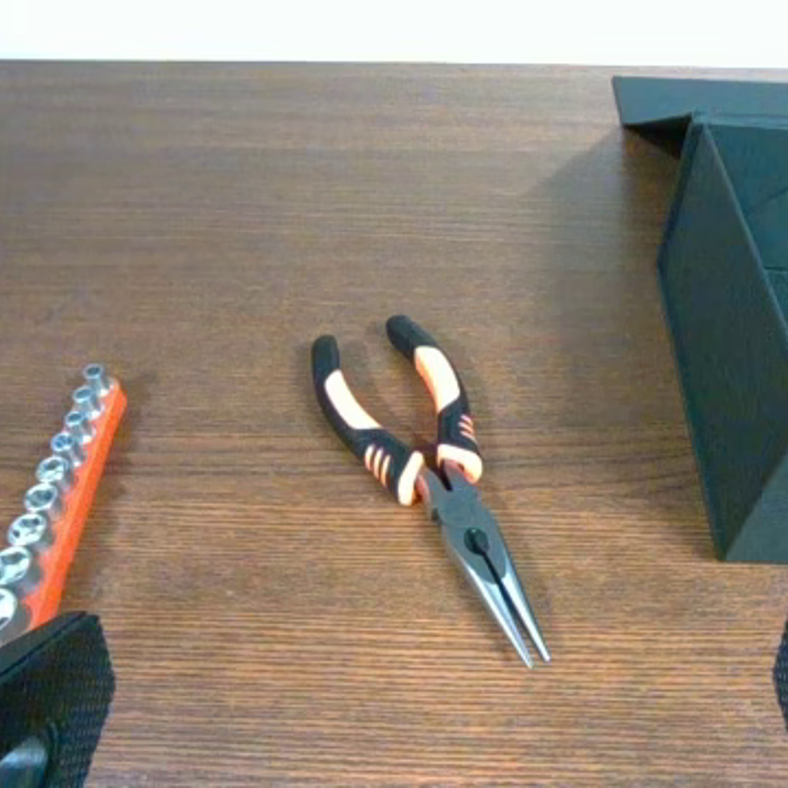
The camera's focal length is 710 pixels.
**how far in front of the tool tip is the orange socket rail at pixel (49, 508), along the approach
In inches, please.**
5.3

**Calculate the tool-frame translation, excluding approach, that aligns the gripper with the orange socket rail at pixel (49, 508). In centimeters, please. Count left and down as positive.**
+14.0, +7.4

